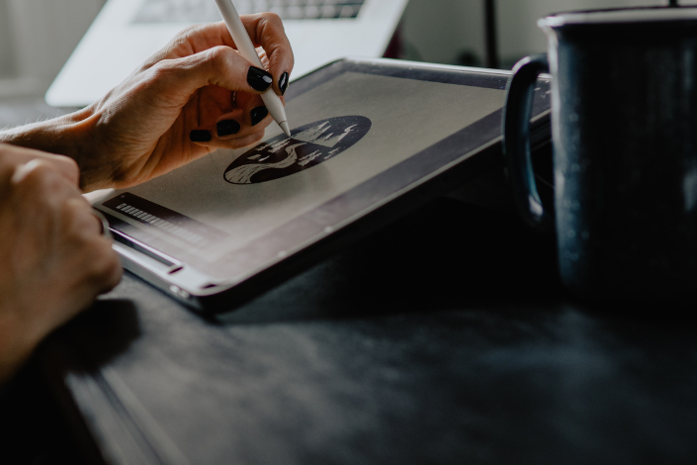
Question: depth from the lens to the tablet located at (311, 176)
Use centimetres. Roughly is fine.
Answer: 52 cm

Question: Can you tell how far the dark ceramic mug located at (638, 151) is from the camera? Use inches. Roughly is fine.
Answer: 16 in

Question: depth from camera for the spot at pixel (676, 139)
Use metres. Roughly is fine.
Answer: 0.40 m

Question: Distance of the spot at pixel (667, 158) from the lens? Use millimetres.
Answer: 400 mm

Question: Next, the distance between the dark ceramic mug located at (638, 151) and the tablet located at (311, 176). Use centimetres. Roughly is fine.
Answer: 19 cm

